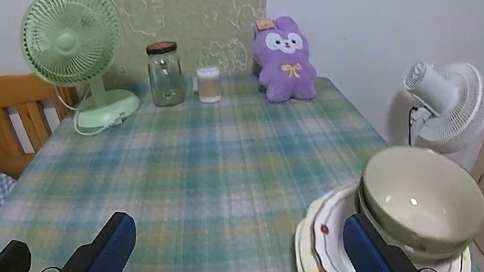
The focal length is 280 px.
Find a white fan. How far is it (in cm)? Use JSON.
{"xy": [456, 100], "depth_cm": 61.9}
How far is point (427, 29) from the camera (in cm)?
71.8
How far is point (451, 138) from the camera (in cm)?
60.3
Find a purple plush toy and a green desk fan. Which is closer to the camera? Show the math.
Purple plush toy: at (287, 75), depth ≈ 62.2 cm
Green desk fan: at (70, 28), depth ≈ 42.8 cm
Compare the depths: 42.8 < 62.2
Closer to the camera: green desk fan
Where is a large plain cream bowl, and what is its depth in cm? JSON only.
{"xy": [425, 200], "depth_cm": 23.7}
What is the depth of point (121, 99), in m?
0.65
